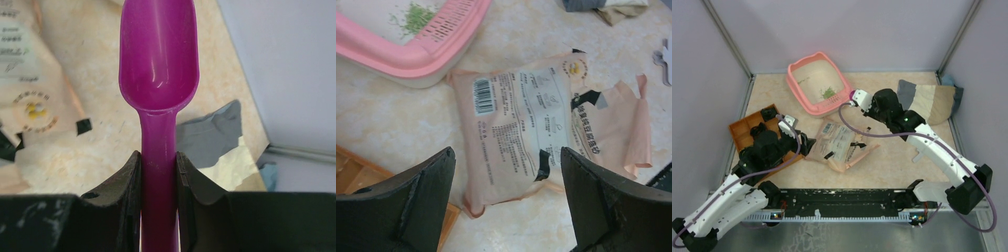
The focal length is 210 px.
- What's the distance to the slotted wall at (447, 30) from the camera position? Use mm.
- The camera is 332 mm from the slotted wall at (447, 30).
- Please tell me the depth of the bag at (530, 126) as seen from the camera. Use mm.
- That's 316 mm.
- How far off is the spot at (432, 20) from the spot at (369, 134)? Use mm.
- It comes to 221 mm.
